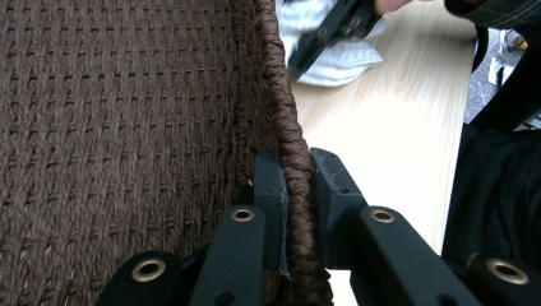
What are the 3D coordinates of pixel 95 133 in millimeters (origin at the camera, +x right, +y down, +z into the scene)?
(-124, -14, 195)

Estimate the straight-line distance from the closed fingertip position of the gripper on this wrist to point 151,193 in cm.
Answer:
11.3

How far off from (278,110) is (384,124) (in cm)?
17.4

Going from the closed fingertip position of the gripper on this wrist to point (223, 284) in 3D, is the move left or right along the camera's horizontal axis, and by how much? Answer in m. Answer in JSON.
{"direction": "left", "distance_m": 0.018}

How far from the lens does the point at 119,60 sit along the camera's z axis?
222 mm

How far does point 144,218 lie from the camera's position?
0.174 metres

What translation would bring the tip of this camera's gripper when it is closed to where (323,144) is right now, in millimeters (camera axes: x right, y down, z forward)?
(35, -15, 118)

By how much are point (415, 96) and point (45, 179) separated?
31.0 cm

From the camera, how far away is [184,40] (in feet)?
0.786

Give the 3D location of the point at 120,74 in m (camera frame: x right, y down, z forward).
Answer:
(-0.118, -0.062, 0.217)

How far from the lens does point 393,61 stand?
286 mm

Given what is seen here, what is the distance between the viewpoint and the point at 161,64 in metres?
0.225

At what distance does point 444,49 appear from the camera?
12.03 inches

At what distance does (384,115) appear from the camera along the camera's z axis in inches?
10.00

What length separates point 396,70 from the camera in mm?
281

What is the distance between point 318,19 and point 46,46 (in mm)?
218

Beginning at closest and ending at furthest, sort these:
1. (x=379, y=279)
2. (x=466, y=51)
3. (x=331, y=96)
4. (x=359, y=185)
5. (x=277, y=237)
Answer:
1. (x=379, y=279)
2. (x=277, y=237)
3. (x=359, y=185)
4. (x=331, y=96)
5. (x=466, y=51)

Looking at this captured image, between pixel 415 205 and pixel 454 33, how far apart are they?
23.0 centimetres

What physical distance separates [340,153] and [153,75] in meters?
0.163

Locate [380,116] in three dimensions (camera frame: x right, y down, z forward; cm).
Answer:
(10.1, -3.4, 25.3)

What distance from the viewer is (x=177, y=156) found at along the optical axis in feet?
0.638

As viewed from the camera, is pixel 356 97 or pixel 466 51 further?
pixel 466 51

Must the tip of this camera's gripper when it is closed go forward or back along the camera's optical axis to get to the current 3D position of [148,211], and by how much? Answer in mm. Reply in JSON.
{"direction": "forward", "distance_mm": 63}

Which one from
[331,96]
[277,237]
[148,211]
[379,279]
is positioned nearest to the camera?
[379,279]

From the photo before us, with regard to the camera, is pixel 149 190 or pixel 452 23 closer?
pixel 149 190

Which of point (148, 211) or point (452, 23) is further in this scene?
point (452, 23)

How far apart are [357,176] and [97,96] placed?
211mm
